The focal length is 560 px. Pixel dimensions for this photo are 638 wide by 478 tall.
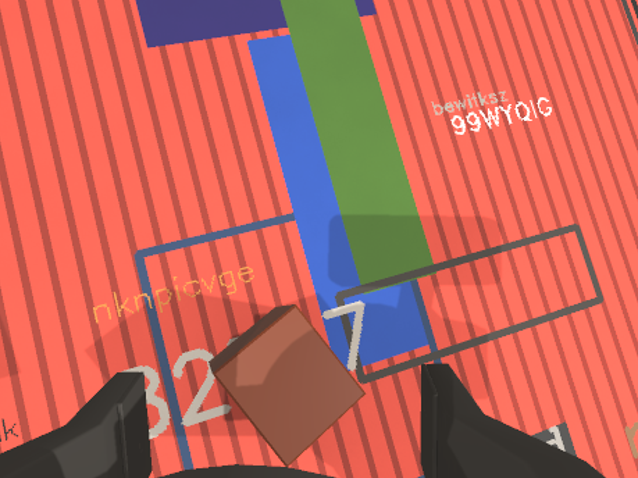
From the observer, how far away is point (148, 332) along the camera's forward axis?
241 mm

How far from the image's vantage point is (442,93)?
0.29 metres

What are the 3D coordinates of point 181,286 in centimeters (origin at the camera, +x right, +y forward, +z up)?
(-6.0, 24.7, -2.1)

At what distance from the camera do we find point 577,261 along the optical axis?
290 mm

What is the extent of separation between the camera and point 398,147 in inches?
10.92

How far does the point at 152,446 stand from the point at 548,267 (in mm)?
205

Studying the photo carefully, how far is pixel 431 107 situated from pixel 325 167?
0.216ft

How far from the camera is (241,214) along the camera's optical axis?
0.841ft

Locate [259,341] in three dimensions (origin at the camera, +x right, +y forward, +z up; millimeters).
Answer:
(-21, 196, -35)

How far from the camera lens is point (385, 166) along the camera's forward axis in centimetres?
27.5

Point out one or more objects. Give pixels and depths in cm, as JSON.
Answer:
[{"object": "block", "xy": [287, 381], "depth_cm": 19.6}]

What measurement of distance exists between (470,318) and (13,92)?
0.760ft

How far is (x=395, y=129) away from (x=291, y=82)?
0.186ft

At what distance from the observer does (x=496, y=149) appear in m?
0.29

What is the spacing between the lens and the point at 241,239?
255mm
